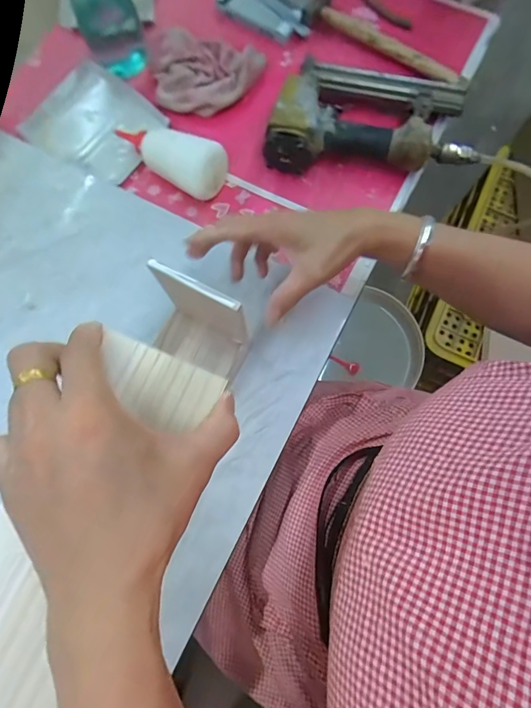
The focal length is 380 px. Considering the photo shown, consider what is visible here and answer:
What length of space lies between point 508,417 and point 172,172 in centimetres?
42.5

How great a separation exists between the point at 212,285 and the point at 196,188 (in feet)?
0.395

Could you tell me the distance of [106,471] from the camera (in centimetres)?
17.8

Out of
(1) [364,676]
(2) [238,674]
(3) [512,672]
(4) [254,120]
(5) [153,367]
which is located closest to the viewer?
(3) [512,672]

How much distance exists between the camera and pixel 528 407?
0.659 feet

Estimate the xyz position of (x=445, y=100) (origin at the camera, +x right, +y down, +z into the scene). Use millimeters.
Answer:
(225, -318, 472)

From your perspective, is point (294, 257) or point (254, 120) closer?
point (294, 257)

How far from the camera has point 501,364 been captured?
237 mm

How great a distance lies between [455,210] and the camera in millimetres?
1017

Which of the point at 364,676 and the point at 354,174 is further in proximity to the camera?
the point at 354,174

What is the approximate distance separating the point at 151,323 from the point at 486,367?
1.090ft

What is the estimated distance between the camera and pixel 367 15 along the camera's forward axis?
21.54 inches

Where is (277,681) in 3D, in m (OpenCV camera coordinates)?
(0.013, 0.341, 0.407)

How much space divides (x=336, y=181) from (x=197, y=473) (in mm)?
417

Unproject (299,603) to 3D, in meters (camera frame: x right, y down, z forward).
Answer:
(0.033, 0.237, 0.369)

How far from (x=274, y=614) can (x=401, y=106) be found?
0.605m

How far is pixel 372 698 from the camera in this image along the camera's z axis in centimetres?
17.7

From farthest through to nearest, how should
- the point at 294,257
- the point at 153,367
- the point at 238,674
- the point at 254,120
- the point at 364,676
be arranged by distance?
the point at 254,120 > the point at 238,674 > the point at 294,257 > the point at 153,367 > the point at 364,676

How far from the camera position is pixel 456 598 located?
176 mm

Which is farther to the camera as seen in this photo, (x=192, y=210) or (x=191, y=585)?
(x=192, y=210)

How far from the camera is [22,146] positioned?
49.0 centimetres

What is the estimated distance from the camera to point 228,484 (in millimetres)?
394
